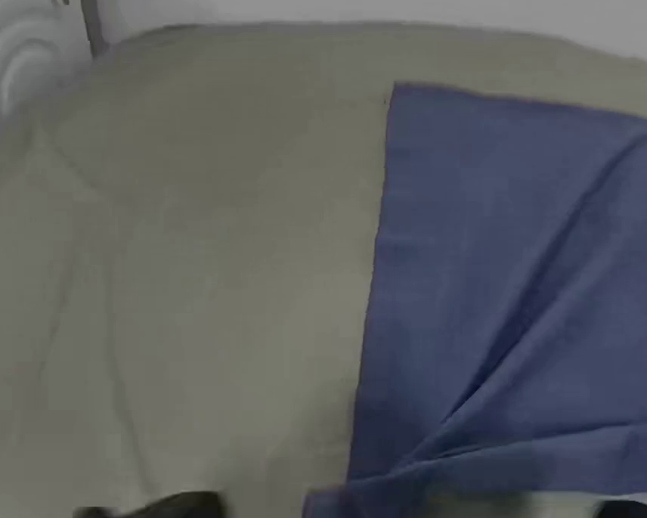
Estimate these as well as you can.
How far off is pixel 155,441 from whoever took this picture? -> I'd say 19.6 cm.
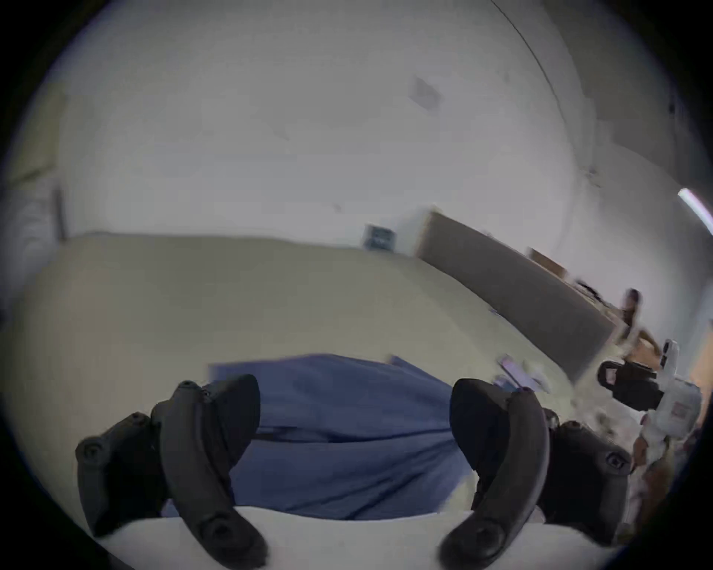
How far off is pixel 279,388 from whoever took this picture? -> I'd say 30.5 cm.
